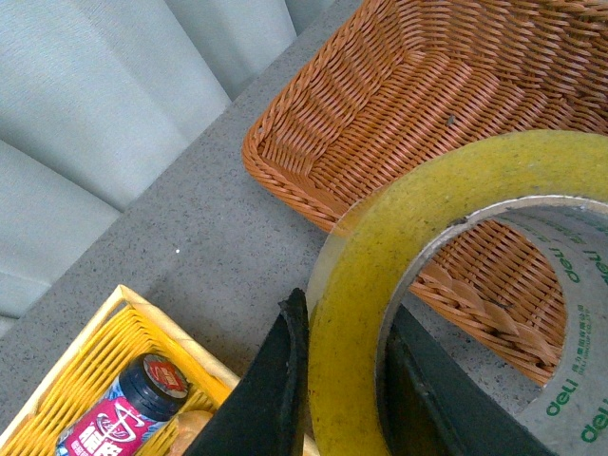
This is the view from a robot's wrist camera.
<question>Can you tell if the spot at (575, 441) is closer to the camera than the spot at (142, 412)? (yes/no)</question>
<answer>yes</answer>
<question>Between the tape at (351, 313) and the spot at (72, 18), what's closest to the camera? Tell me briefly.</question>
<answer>Looks like the tape at (351, 313).</answer>
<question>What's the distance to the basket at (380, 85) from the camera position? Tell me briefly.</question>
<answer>Somewhere near 34.9 cm.</answer>
